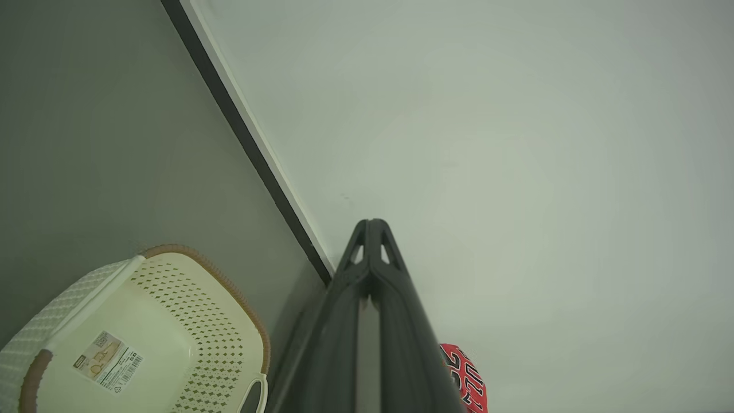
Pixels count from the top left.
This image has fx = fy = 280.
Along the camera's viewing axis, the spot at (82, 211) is 37 centimeters out.
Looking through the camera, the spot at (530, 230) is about 71 centimeters away.
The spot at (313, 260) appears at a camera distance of 86 centimeters.
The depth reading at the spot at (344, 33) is 50 centimeters.
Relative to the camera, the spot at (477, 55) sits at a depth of 50 centimeters.
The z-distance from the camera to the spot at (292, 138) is 63 centimeters.
